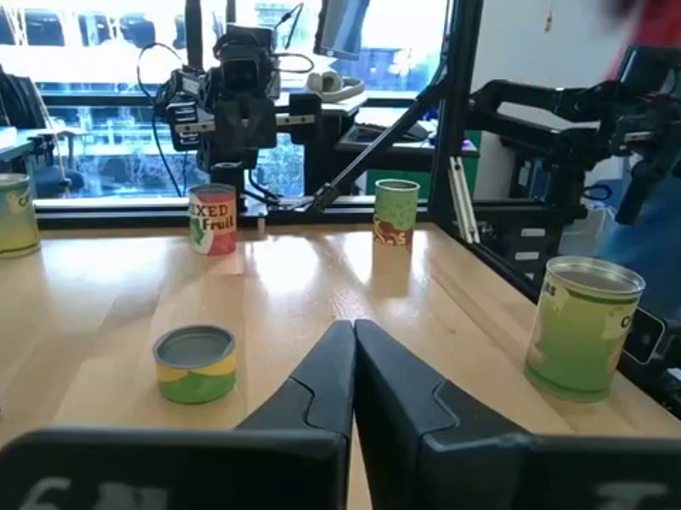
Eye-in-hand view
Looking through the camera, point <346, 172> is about 76.5 cm away.
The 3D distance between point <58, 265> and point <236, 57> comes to 34.7 cm.
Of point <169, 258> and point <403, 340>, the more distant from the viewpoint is point <169, 258>.
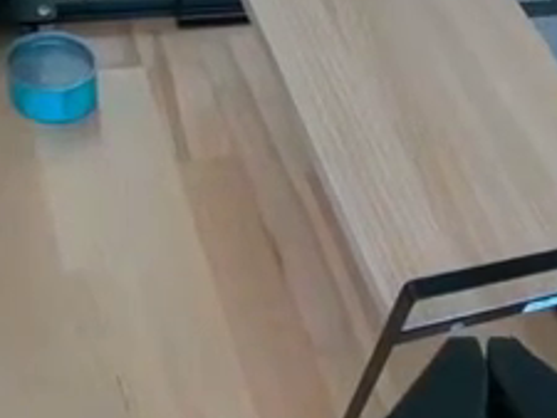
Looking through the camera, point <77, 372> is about 50.5 cm away.
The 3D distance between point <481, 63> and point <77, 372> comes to 32.4 cm.
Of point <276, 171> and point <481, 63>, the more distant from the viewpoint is point <276, 171>.
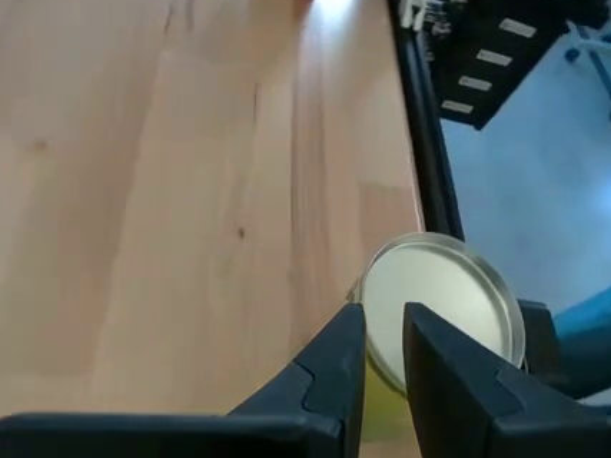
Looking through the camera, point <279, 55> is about 37.0 cm away.
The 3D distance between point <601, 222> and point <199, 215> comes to 191.3 cm.
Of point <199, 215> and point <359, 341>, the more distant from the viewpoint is point <199, 215>.
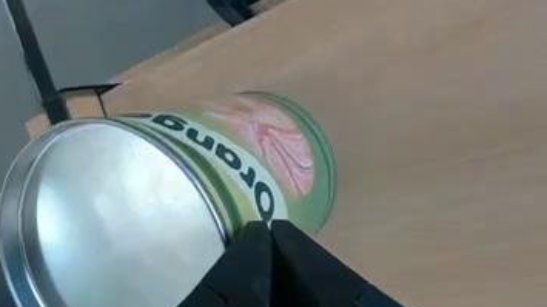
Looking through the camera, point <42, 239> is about 13.3 cm away.
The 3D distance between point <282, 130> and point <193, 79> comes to 5.9 cm.
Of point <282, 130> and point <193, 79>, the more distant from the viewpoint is point <193, 79>.
